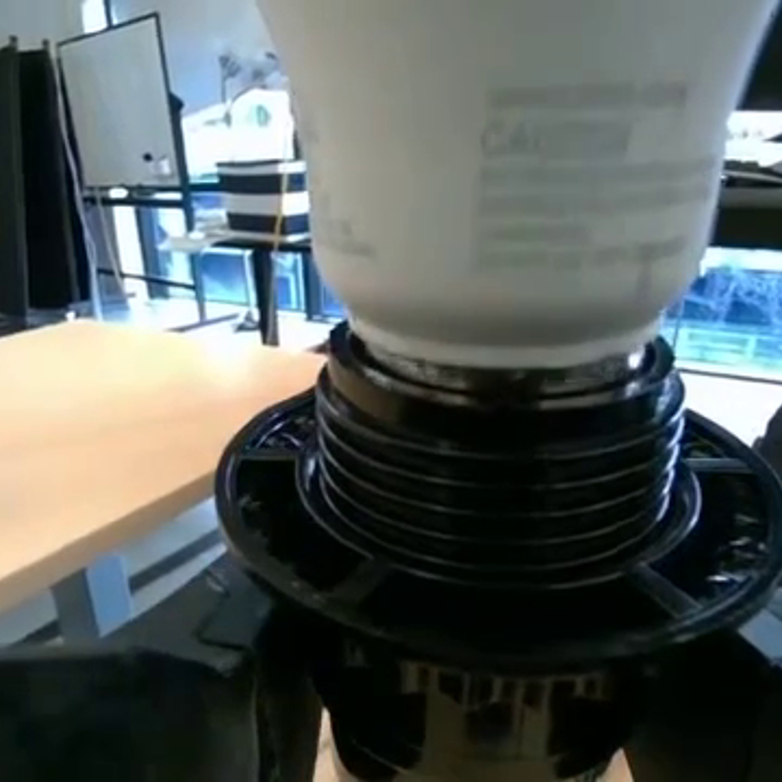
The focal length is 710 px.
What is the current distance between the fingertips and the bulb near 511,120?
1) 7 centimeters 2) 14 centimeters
1
